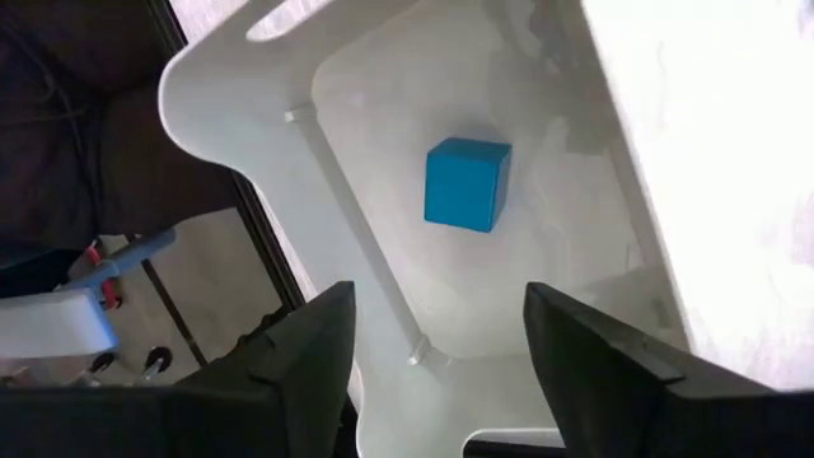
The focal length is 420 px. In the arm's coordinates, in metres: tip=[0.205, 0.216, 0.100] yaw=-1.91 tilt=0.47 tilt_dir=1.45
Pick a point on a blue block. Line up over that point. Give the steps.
Blue block: at (467, 163)
Spot straight below the gripper: (525, 186)
Gap right in the image ≈ -0.018 m
Gap up in the image ≈ 0.017 m
Image right, in the arm's axes = (cos(yaw), sin(yaw)) = (cos(-1.91), sin(-1.91)) = (-0.333, -0.943)
Image up, in the arm's axes = (-sin(yaw), cos(yaw)) = (0.943, -0.333)
Move = gap right × image right + gap up × image up = -0.018 × (-0.333, -0.943) + 0.017 × (0.943, -0.333) = (0.022, 0.011) m
Goal = tip + move = (0.205, 0.216) + (0.022, 0.011) = (0.227, 0.227) m
Distance to move = √(0.022² + 0.011²) = 0.025 m
Lined up already (within 0.02 m)? 0.025 ≥ 0.02, so no
